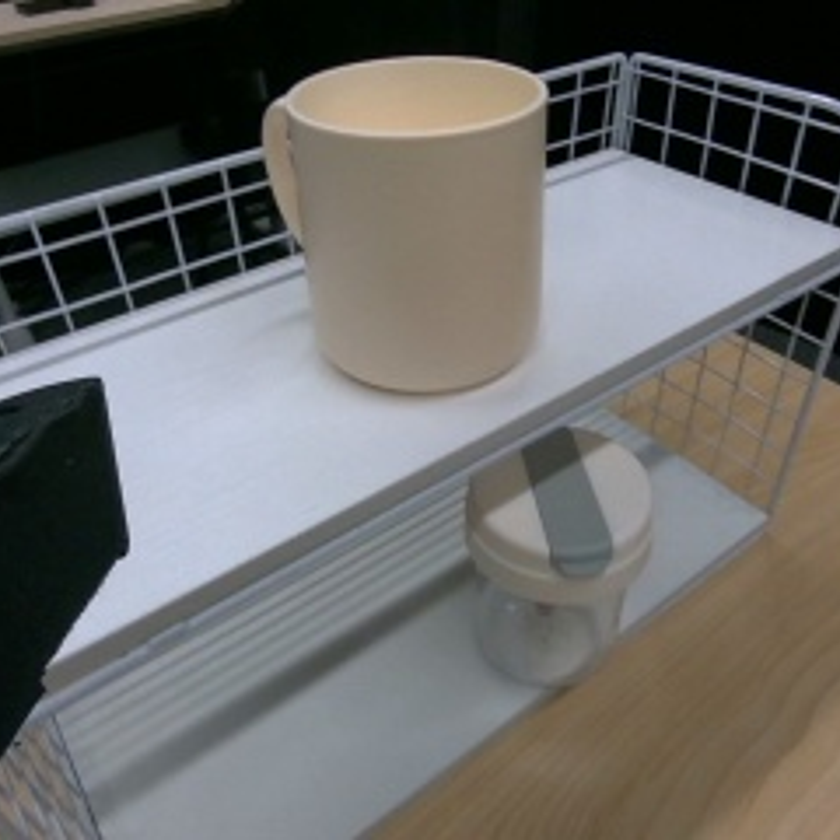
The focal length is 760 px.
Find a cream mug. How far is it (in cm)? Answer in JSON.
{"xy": [400, 138], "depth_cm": 20.9}
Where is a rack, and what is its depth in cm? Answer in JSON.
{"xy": [267, 666], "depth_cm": 38.5}
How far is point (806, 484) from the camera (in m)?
0.502
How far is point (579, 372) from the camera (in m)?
0.268
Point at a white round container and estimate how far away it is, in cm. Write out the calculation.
Pixel: (561, 498)
Endpoints: (470, 556), (645, 556)
Apparent span = 645 − 470 = 175 px
Physical span ≈ 7.1 cm
Depth = focal length × physical span / apparent span = 760 × 7.1 / 175 = 30.8 cm
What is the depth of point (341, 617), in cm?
40.8
